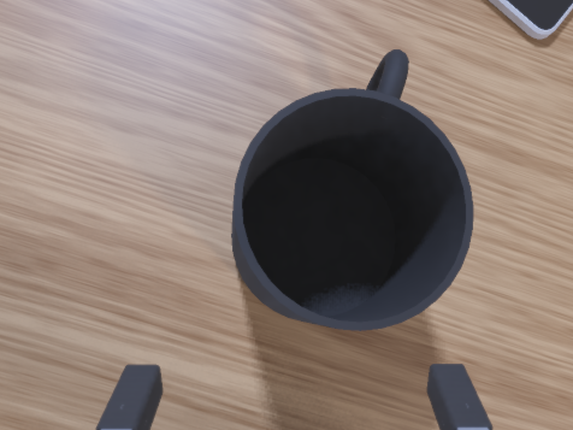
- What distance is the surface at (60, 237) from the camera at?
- From where the picture was taken, the surface at (60, 237) is about 0.256 m away.
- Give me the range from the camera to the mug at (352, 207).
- The mug at (352, 207) has a depth from the camera of 0.270 m.
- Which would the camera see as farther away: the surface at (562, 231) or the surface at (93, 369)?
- Comparing how far the surface at (562, 231) and the surface at (93, 369) are from the camera, the farther is the surface at (562, 231).
